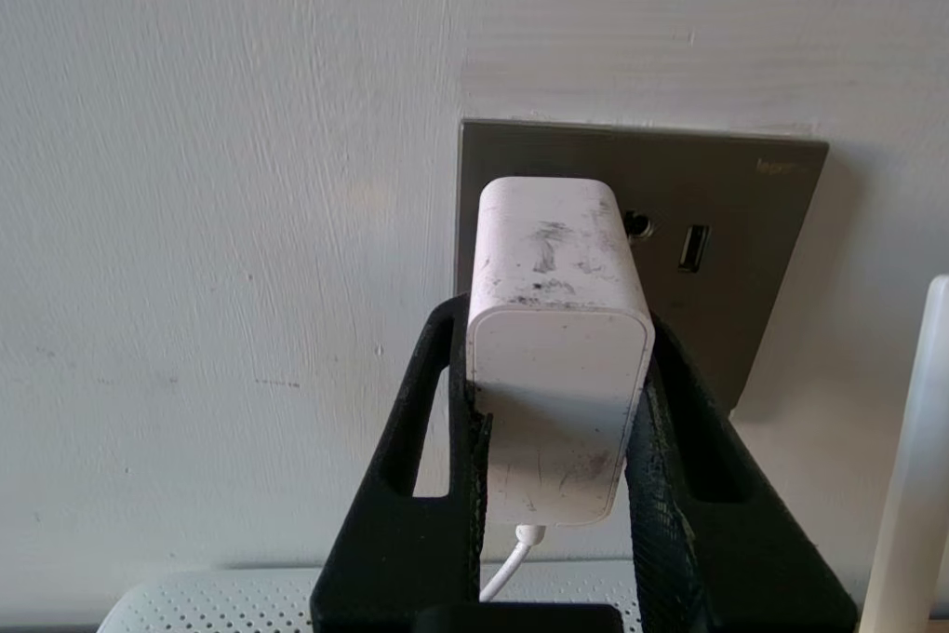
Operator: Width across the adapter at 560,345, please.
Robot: About 3.0 centimetres, judging by the image.
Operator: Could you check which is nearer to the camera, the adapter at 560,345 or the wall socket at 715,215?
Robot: the adapter
